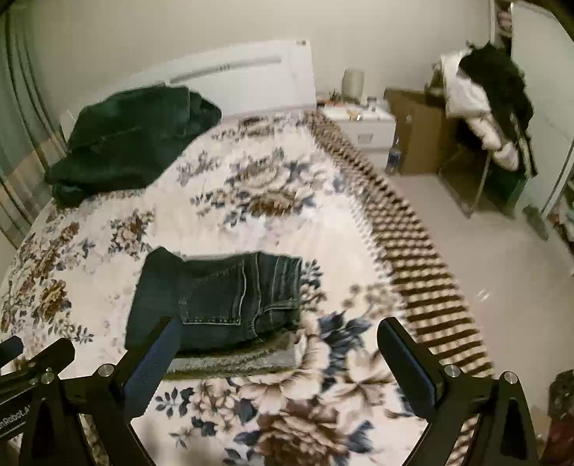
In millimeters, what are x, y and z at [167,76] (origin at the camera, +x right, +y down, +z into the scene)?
(-556, -757, 866)

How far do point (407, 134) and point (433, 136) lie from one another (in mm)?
162

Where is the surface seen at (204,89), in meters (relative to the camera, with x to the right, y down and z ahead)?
(-0.385, -0.692, 0.955)

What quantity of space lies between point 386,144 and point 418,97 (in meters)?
0.513

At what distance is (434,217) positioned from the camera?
1.045m

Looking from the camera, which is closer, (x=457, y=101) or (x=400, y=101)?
(x=457, y=101)

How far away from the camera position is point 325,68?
3.504 feet

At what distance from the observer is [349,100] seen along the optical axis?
1.164 meters

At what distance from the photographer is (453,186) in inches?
46.48

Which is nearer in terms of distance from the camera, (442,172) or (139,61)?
(139,61)

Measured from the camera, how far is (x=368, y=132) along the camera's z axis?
1041 mm

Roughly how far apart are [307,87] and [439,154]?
2.771 feet

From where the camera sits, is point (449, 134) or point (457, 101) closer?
point (457, 101)

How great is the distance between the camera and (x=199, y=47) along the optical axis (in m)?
0.875

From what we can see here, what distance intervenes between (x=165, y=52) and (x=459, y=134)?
1659 mm

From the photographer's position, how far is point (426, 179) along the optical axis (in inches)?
49.59

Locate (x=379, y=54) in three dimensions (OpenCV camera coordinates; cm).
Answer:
(52.3, -101.4, 101.1)

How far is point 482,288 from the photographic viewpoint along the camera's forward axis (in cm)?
74.2

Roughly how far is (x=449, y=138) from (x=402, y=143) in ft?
1.033

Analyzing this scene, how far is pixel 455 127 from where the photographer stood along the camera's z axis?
1.033 m
